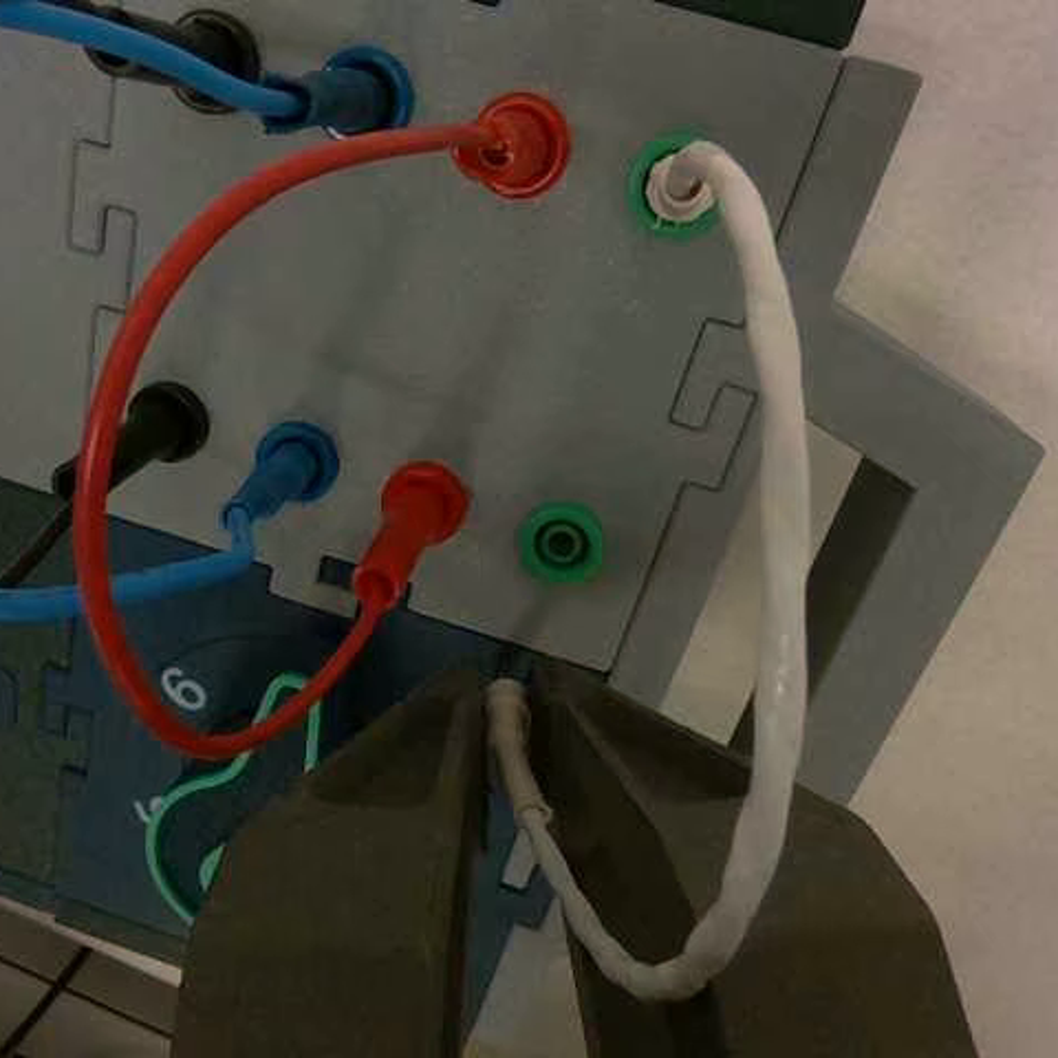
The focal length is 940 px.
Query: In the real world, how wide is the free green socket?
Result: 1.3 cm.
